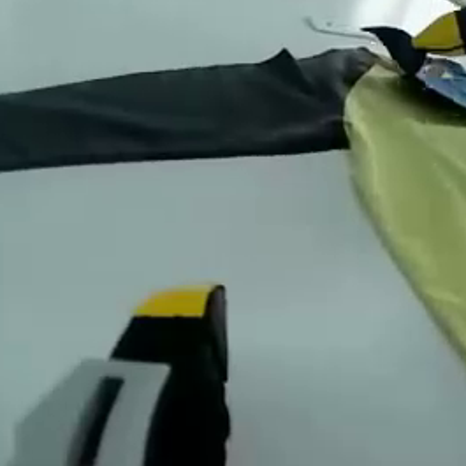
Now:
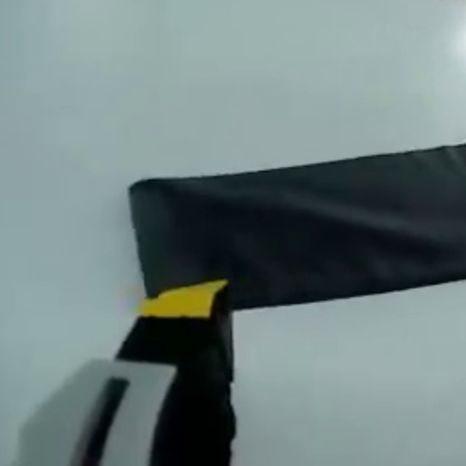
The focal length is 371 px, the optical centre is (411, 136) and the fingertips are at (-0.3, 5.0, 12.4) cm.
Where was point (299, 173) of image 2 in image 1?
[85, 86]
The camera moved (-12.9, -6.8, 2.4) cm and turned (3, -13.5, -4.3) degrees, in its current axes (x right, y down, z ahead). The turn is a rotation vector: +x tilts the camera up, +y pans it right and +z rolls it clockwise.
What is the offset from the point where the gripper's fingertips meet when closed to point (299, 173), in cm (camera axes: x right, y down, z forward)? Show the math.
In image 1: (85, 86)
Lens distortion: too large to triangulate
Estimated depth: about 23.7 cm
Right of the camera: about -7.4 cm
Down from the camera: about 2.4 cm
From the fingertips = (right, down, depth) - fingertips = (-7.4, 2.4, 23.7) - (-0.3, 5.0, 12.4) = (-7.1, -2.6, 11.3) cm
Would closing now pinch that exact spot? no
